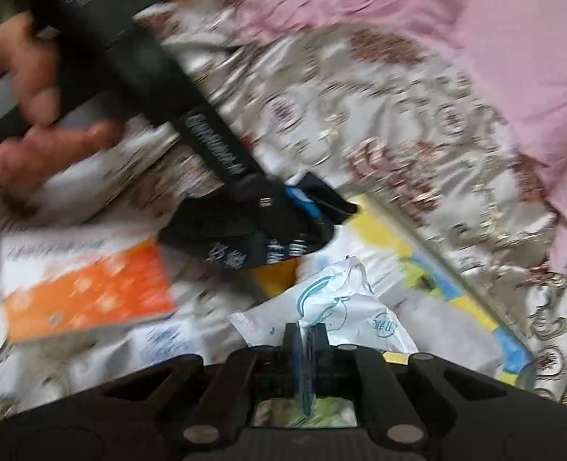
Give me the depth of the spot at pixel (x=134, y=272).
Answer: 9.3 inches
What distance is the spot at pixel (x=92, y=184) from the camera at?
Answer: 11.7 inches
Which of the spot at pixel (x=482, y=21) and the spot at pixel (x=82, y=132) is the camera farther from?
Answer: the spot at pixel (x=482, y=21)
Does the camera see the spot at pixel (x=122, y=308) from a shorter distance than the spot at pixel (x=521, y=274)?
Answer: yes
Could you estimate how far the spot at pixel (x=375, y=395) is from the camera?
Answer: 2.6 inches
